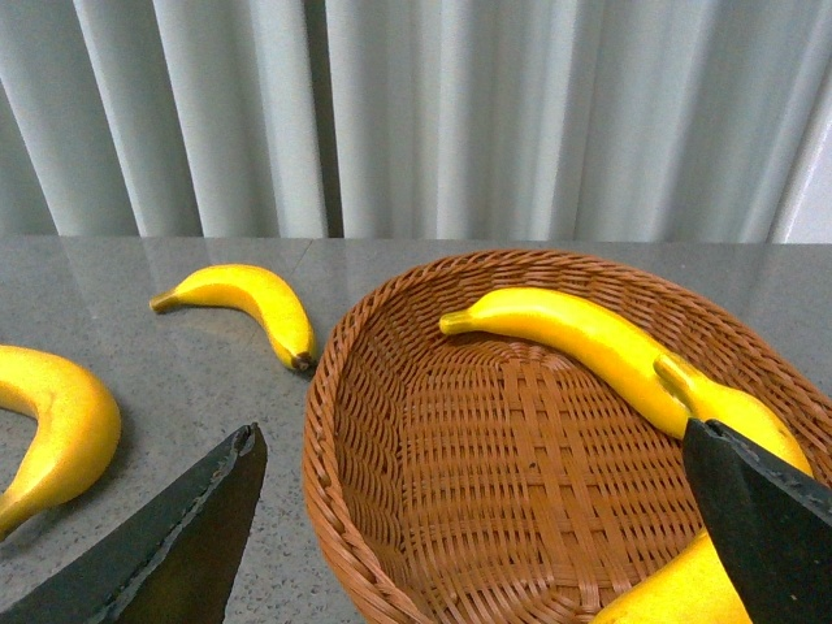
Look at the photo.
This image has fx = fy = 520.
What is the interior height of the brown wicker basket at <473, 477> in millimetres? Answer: 55 mm.
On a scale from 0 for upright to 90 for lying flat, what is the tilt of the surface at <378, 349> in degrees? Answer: 24 deg.
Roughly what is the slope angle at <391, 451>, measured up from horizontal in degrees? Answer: 52 deg.
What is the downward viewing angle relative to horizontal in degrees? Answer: 29 deg.
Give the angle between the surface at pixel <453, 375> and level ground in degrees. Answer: 3 deg.
